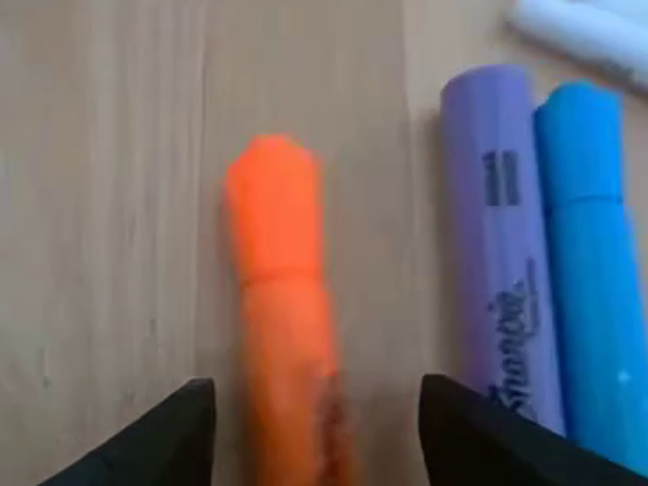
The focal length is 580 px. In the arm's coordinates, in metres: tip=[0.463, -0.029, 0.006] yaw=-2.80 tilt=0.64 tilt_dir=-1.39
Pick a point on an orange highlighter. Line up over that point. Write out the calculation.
Orange highlighter: pixel (290, 387)
Going straight down, the gripper lands at: (313, 399)
Gap right in the image: about -0.006 m
Gap up in the image: about 0.001 m
Image right, in the arm's axes = (cos(yaw), sin(yaw)) = (cos(-2.80), sin(-2.80)) = (-0.942, -0.335)
Image up, in the arm's axes = (-sin(yaw), cos(yaw)) = (0.335, -0.942)
Move = gap right * image right + gap up * image up = -0.006 * (-0.942, -0.335) + 0.001 * (0.335, -0.942) = (0.006, 0.001) m
Target = tip + move = (0.463, -0.029) + (0.006, 0.001) = (0.469, -0.028) m
Distance to move = sqrt(0.006^2 + 0.001^2) = 0.006 m
Lined up before moving (within 0.02 m)? 0.006 < 0.02, so yes
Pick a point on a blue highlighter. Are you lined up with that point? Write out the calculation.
Blue highlighter: pixel (595, 270)
Going straight down, the gripper lands at: (313, 399)
Gap right in the image: about 0.052 m
Gap up in the image: about 0.023 m
Image right, in the arm's axes = (cos(yaw), sin(yaw)) = (cos(-2.80), sin(-2.80)) = (-0.942, -0.335)
Image up, in the arm's axes = (-sin(yaw), cos(yaw)) = (0.335, -0.942)
Move = gap right * image right + gap up * image up = 0.052 * (-0.942, -0.335) + 0.023 * (0.335, -0.942) = (-0.041, -0.039) m
Target = tip + move = (0.463, -0.029) + (-0.041, -0.039) = (0.422, -0.068) m
Distance to move = sqrt((-0.041)^2 + (-0.039)^2) = 0.057 m
Lined up (within 0.02 m)? 0.057 >= 0.02, so no
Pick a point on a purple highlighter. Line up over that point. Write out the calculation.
Purple highlighter: pixel (494, 245)
Going straight down, the gripper lands at: (313, 399)
Gap right in the image: about 0.032 m
Gap up in the image: about 0.027 m
Image right, in the arm's axes = (cos(yaw), sin(yaw)) = (cos(-2.80), sin(-2.80)) = (-0.942, -0.335)
Image up, in the arm's axes = (-sin(yaw), cos(yaw)) = (0.335, -0.942)
Move = gap right * image right + gap up * image up = 0.032 * (-0.942, -0.335) + 0.027 * (0.335, -0.942) = (-0.021, -0.036) m
Target = tip + move = (0.463, -0.029) + (-0.021, -0.036) = (0.442, -0.065) m
Distance to move = sqrt((-0.021)^2 + (-0.036)^2) = 0.042 m
Lined up before moving (within 0.02 m)? 0.042 >= 0.02, so no
